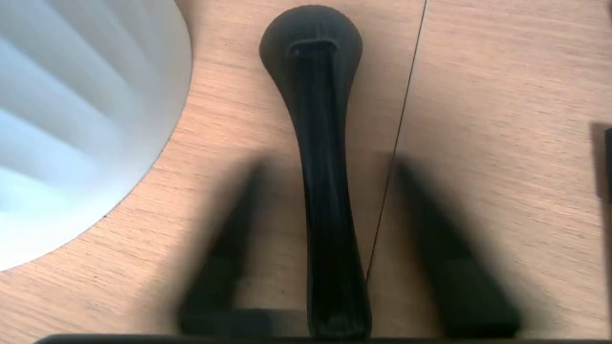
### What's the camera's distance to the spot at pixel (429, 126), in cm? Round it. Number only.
14

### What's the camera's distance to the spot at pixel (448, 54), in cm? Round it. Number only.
14

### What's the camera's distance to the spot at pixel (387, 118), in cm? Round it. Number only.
14

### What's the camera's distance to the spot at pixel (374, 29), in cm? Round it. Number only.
15

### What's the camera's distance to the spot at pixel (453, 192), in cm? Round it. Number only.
13

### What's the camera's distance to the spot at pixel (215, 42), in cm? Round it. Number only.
16

